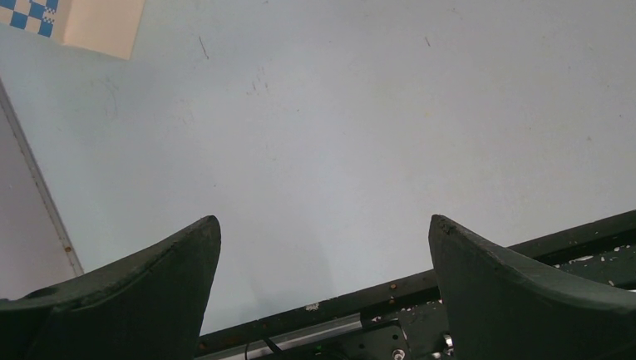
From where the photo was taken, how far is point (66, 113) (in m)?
0.423

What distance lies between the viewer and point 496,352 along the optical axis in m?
0.089

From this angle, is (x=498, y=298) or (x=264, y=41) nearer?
(x=498, y=298)

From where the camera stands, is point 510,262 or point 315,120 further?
point 315,120

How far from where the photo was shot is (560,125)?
363 mm

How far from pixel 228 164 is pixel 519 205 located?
0.324 meters

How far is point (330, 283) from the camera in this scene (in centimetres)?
41.6

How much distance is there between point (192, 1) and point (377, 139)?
251 millimetres

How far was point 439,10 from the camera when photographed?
14.22 inches

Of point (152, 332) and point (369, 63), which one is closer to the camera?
point (152, 332)

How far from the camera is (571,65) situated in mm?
354

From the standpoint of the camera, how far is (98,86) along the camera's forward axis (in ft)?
1.358

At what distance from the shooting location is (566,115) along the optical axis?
1.184 feet

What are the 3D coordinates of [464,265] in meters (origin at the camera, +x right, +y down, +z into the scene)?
(0.046, 0.027, 0.109)

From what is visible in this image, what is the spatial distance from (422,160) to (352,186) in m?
0.082

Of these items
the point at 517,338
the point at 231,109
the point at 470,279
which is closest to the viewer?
the point at 517,338

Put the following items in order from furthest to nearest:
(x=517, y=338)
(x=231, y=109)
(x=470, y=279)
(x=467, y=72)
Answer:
(x=231, y=109) → (x=467, y=72) → (x=470, y=279) → (x=517, y=338)

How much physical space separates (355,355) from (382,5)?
0.390 meters

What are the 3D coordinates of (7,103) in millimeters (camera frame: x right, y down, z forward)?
(-370, -92, 433)

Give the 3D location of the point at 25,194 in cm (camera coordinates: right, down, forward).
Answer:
(-37.7, 1.9, 46.7)

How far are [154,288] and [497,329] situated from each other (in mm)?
88

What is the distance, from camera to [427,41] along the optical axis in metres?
0.367

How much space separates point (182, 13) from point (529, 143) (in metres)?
0.398
